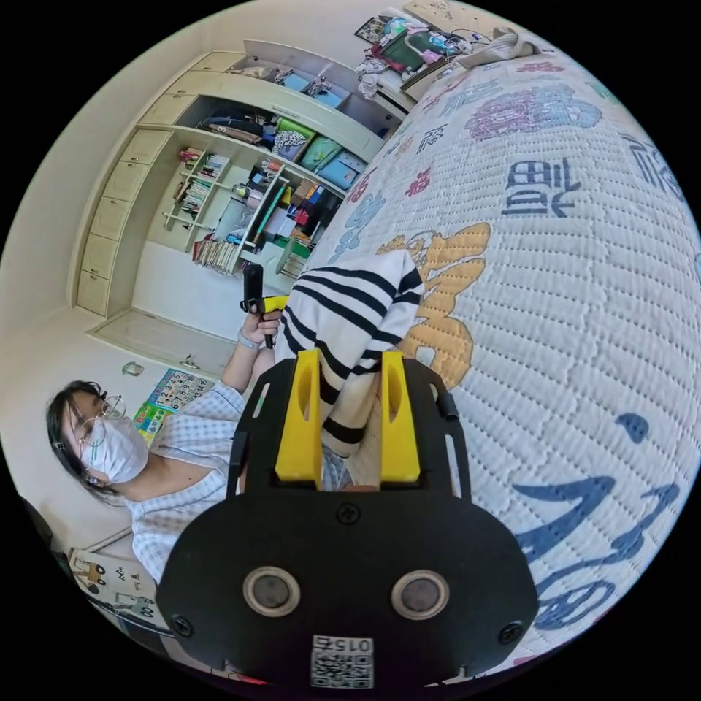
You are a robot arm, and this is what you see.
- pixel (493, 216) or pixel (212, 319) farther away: Pixel (212, 319).
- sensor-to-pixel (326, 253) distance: 40.5 cm.
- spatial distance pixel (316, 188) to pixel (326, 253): 173.8 cm.
